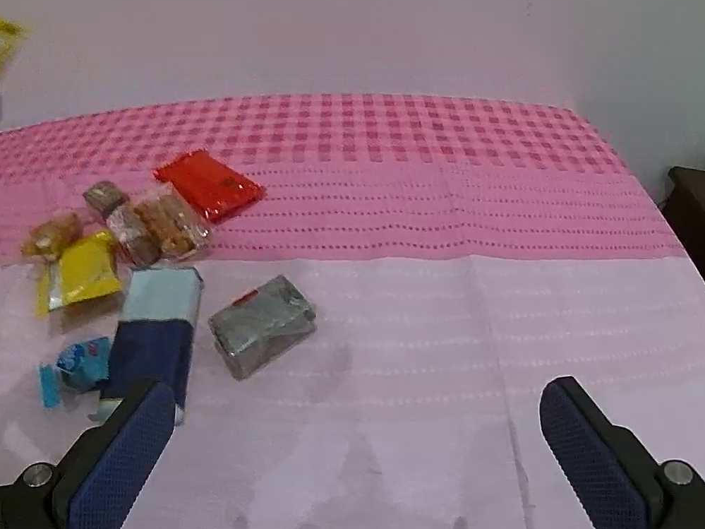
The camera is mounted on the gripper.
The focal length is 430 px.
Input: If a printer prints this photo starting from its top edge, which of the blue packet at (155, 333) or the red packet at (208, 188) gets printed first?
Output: The red packet.
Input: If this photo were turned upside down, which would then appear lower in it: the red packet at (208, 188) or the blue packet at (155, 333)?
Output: The red packet.
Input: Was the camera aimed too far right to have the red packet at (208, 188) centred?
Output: Yes.
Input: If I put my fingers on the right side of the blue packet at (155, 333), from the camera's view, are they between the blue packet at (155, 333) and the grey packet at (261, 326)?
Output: Yes.
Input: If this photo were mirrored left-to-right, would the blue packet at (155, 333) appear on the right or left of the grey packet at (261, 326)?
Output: Right.
